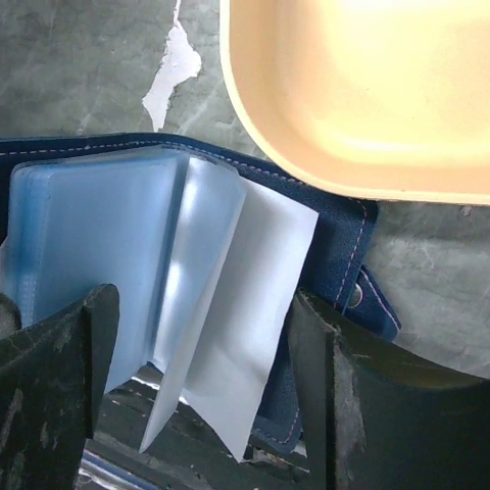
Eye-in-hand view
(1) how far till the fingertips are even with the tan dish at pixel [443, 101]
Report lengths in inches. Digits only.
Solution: 1.5
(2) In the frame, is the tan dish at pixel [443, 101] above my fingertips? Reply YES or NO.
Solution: YES
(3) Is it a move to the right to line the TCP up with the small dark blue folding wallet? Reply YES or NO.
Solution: YES
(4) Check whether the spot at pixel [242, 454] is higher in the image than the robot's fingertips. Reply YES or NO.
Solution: NO
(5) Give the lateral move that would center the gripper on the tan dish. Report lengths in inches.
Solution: 2.9 to the right
